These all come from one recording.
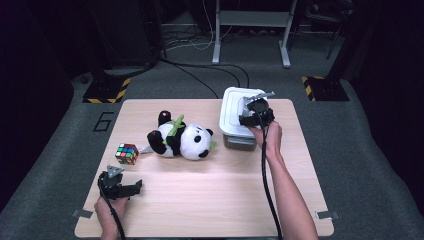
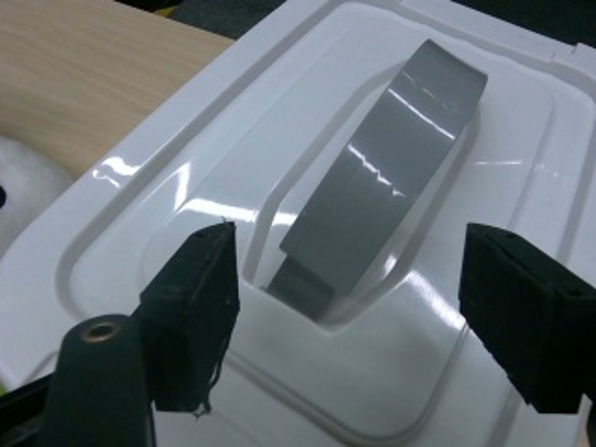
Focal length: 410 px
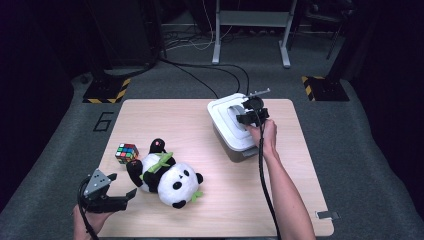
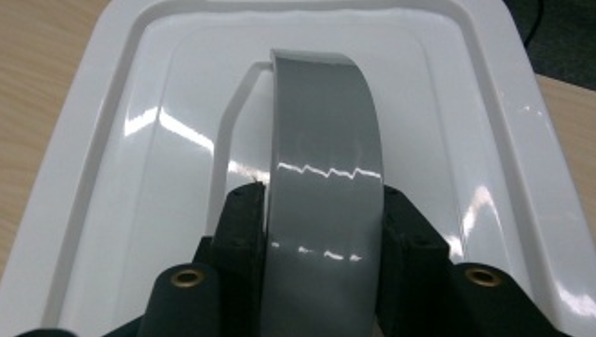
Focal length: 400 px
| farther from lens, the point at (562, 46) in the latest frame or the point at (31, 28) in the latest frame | the point at (562, 46) in the latest frame |
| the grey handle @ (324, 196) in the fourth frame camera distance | 9.1 centimeters |
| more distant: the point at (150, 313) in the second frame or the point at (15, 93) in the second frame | the point at (15, 93) in the second frame |
